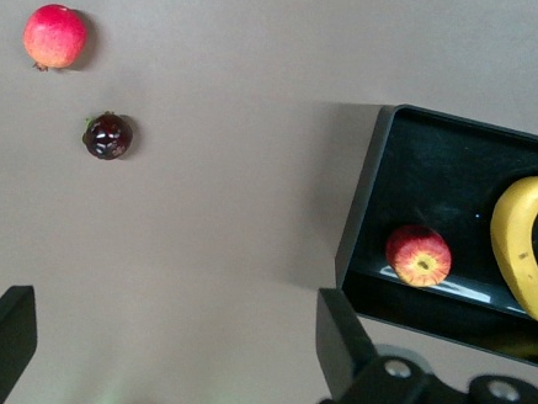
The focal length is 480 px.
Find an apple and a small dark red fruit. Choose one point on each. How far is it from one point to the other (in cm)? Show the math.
Apple: at (416, 250), depth ≈ 55.0 cm
Small dark red fruit: at (107, 138), depth ≈ 60.5 cm
Offset in the image plane ≈ 39.1 cm
Depth offset = 60.5 - 55.0 = 5.5 cm
Distance = √(offset in the image plane² + depth offset²) = √(39.1² + 5.5²) = 39.5 cm
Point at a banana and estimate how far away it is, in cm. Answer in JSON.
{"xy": [517, 207], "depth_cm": 55.0}
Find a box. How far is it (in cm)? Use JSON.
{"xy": [438, 169], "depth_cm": 59.3}
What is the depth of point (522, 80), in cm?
56.2
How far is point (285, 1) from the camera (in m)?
0.592
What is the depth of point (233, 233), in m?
0.651
